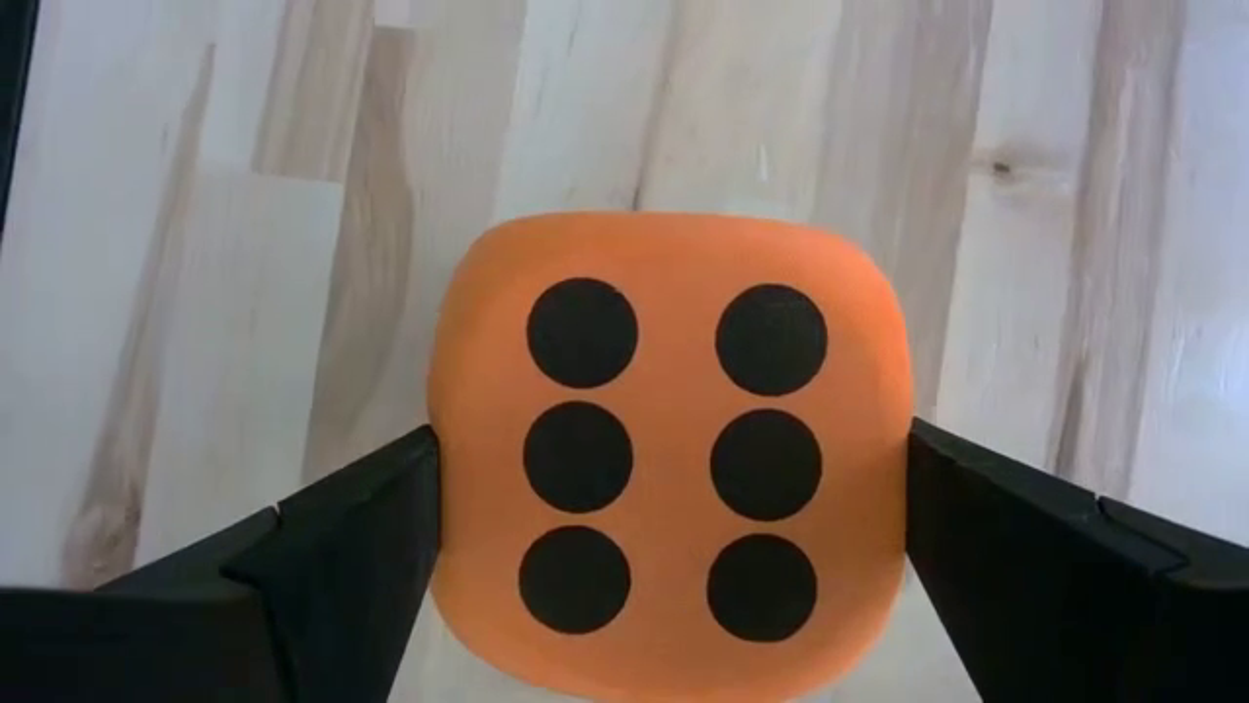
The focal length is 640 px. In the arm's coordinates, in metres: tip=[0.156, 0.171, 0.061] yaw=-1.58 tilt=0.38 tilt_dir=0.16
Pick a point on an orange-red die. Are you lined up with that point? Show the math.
Orange-red die: at (672, 469)
Where the gripper would land: (682, 455)
Error right in the picture ≈ -0.001 m
Error up in the picture ≈ -0.001 m
Picture right, in the arm's axes = (cos(yaw), sin(yaw)) = (cos(-1.58), sin(-1.58)) = (-0.009, -1.000)
Picture up, in the arm's axes = (-sin(yaw), cos(yaw)) = (1.000, -0.009)
Move = error right × picture right + error up × picture up = -0.001 × (-0.009, -1.000) + (-0.001) × (1.000, -0.009) = (-0.001, 0.001) m
Goal = tip + move = (0.156, 0.171) + (-0.001, 0.001) = (0.155, 0.172) m
Length of the move = √((-0.001)² + 0.001²) = 0.001 m
Lined up (within 0.02 m)? 0.001 < 0.02, so yes
